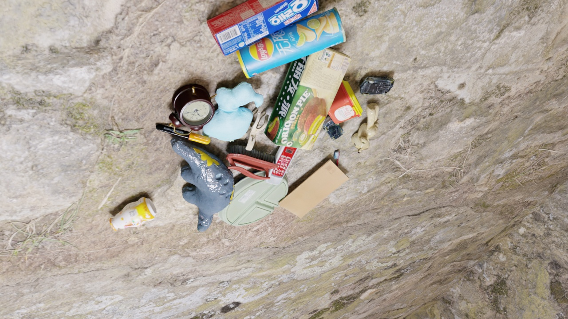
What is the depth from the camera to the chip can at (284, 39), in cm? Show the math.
Edge pixels: (239, 62), (342, 23)
Actual size across the view ~ 21.8 cm
Size in pixels = sqrt((342 - 239)**2 + (62 - 23)**2) = 110 px
Focal length ~ 410 px
Distance from the camera = focal length * actual size / size in pixels = 410 * 21.8 / 110 = 81.3 cm
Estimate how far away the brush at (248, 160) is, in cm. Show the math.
Edge pixels: (227, 151), (277, 166)
Actual size across the view ~ 13.4 cm
Size in pixels = sqrt((277 - 227)**2 + (166 - 151)**2) = 52 px
Distance from the camera = focal length * actual size / size in pixels = 410 * 13.4 / 52 = 105.7 cm
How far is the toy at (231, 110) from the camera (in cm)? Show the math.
Edge pixels: (244, 81), (223, 141)
Actual size across the view ~ 14.3 cm
Size in pixels = sqrt((244 - 223)**2 + (141 - 81)**2) = 64 px
Distance from the camera = focal length * actual size / size in pixels = 410 * 14.3 / 64 = 91.6 cm
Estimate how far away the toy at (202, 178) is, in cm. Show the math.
Edge pixels: (180, 137), (201, 232)
Actual size across the view ~ 24.7 cm
Size in pixels = sqrt((201 - 180)**2 + (232 - 137)**2) = 97 px
Distance from the camera = focal length * actual size / size in pixels = 410 * 24.7 / 97 = 104.4 cm
